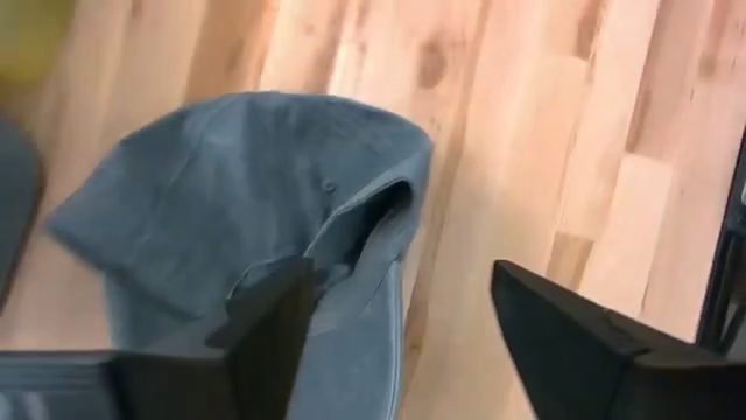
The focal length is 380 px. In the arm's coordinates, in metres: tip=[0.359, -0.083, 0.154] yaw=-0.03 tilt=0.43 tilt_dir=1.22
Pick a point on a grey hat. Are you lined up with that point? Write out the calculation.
Grey hat: pixel (271, 176)
Where the gripper would land: (369, 259)
Offset right in the picture ≈ -0.056 m
Offset up in the picture ≈ 0.047 m
Picture right, in the arm's axes = (cos(yaw), sin(yaw)) = (cos(-0.03), sin(-0.03)) = (1.000, -0.030)
Picture up, in the arm's axes = (-sin(yaw), cos(yaw)) = (0.030, 1.000)
Move = offset right · picture right + offset up · picture up = -0.056 · (1.000, -0.030) + 0.047 · (0.030, 1.000) = (-0.055, 0.049) m
Goal = tip + move = (0.359, -0.083) + (-0.055, 0.049) = (0.304, -0.034) m
Length of the move = √((-0.055)² + 0.049²) = 0.074 m
Lined up (within 0.02 m)? 0.074 ≥ 0.02, so no
